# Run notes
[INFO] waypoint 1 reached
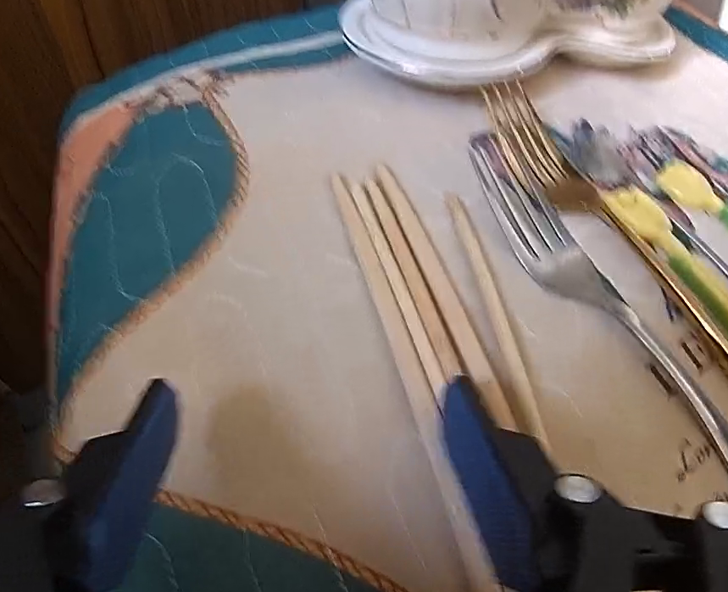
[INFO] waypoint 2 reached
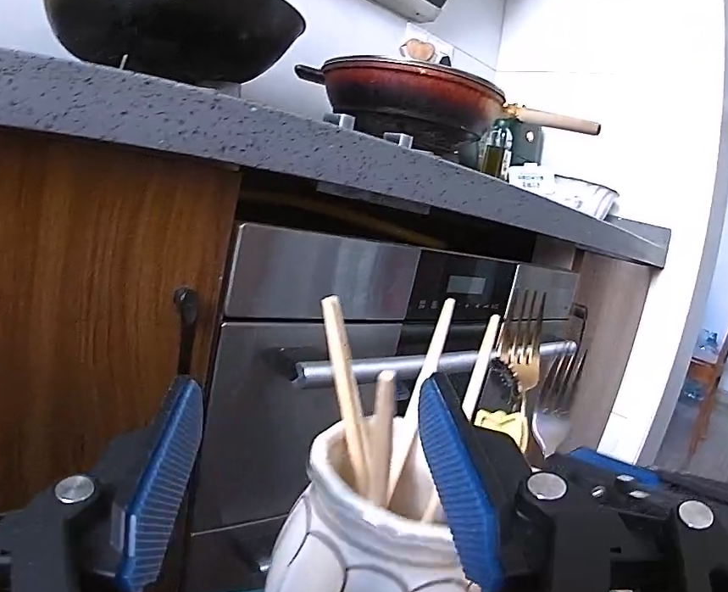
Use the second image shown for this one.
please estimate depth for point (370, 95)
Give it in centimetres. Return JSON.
{"estimate_cm": 77.9}
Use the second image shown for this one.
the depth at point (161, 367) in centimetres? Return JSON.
{"estimate_cm": 36.7}
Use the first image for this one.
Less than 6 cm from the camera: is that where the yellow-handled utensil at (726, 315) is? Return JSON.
{"estimate": false}
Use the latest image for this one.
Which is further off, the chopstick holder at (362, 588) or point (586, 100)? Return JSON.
{"estimate": "point (586, 100)"}
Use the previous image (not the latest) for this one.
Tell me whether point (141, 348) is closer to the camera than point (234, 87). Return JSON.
{"estimate": true}
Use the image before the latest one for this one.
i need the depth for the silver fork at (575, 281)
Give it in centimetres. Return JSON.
{"estimate_cm": 16.3}
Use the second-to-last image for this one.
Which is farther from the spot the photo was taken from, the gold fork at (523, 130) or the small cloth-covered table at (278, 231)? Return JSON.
{"estimate": "gold fork"}
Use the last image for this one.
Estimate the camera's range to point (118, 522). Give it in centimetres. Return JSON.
{"estimate_cm": 7.3}
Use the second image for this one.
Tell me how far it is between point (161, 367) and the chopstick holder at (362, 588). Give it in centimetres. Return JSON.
{"estimate_cm": 26.3}
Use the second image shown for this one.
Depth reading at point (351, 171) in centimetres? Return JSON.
{"estimate_cm": 39.7}
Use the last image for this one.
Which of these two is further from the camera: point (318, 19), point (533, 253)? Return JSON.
{"estimate": "point (318, 19)"}
